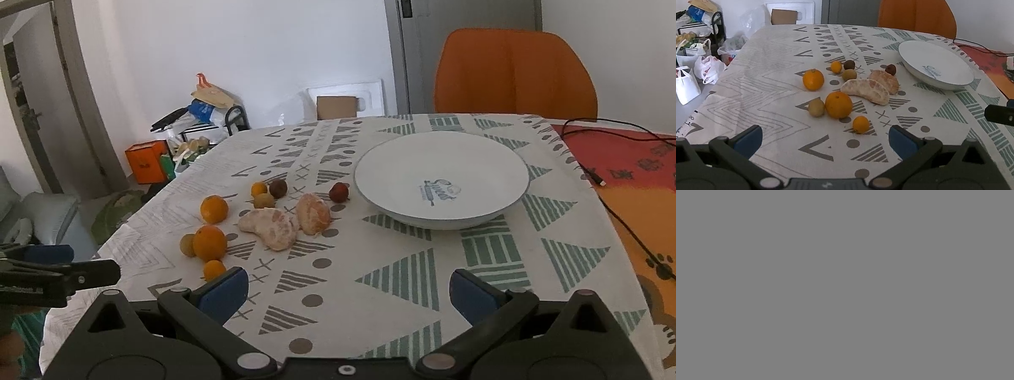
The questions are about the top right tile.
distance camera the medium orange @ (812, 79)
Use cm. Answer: about 33.3 cm
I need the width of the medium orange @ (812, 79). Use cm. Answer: about 3.8 cm
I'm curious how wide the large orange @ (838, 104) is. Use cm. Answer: about 4.2 cm
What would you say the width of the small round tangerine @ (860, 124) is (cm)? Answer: about 2.6 cm
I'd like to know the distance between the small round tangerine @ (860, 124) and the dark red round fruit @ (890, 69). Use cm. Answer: about 17.8 cm
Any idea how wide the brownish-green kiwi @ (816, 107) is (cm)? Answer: about 2.8 cm
